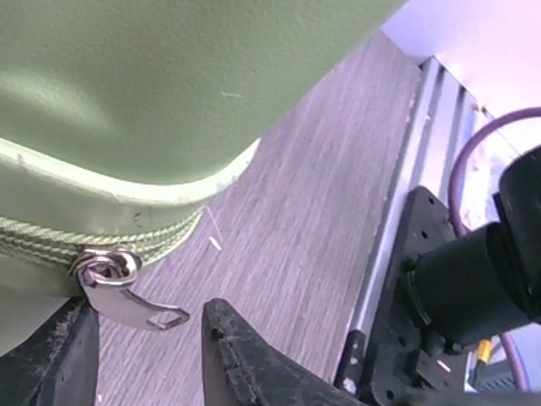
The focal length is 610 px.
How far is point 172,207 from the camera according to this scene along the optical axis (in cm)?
11.0

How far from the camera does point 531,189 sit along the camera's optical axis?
13.09 inches

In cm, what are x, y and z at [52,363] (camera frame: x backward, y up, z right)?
(-9.4, -2.6, -3.5)

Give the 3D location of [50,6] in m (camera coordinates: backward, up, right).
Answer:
(-0.075, 0.025, -0.028)

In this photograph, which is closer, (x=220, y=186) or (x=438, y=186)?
(x=220, y=186)

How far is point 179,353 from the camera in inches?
10.78

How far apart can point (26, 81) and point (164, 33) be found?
0.022 meters

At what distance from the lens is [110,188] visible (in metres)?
0.102

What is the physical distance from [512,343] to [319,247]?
0.167m

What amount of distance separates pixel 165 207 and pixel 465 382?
33.6 cm

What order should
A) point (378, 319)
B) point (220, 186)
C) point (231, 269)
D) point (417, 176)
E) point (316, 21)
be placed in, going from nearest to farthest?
point (316, 21) < point (220, 186) < point (231, 269) < point (378, 319) < point (417, 176)

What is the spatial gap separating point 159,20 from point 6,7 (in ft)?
0.065

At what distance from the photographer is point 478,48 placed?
63.1cm

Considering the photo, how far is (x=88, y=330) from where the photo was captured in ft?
0.417

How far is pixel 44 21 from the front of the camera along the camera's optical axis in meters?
0.077

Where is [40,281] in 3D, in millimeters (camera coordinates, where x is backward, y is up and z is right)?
(-123, -17, -49)

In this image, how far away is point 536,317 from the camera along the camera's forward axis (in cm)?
34.3

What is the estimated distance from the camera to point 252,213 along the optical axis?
355 millimetres

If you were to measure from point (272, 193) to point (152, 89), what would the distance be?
28.9 centimetres

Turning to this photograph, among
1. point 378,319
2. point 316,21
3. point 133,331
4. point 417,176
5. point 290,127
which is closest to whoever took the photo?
point 316,21

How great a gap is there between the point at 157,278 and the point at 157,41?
0.215m

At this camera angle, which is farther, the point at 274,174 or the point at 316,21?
the point at 274,174

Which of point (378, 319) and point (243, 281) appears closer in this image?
point (243, 281)
